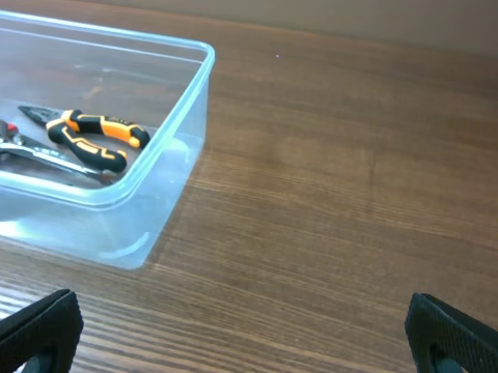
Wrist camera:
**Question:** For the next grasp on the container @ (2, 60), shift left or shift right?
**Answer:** left

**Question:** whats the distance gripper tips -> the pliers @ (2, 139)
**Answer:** ~31.9 cm

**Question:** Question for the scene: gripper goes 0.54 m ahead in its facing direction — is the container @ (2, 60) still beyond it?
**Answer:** no

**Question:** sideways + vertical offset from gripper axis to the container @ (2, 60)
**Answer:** left 25.3 cm and up 4.6 cm

